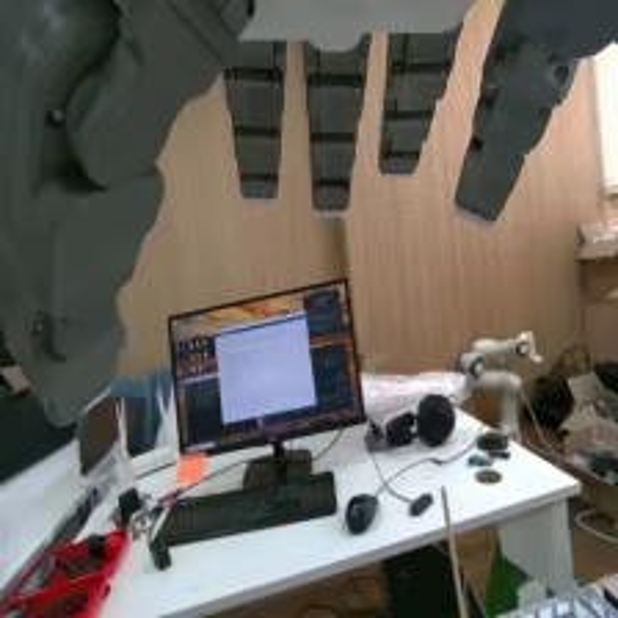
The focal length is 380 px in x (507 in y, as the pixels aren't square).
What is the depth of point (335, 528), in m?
0.81
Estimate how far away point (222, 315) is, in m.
1.09
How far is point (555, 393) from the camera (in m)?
2.79
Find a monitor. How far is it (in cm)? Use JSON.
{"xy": [268, 371], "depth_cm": 107.3}
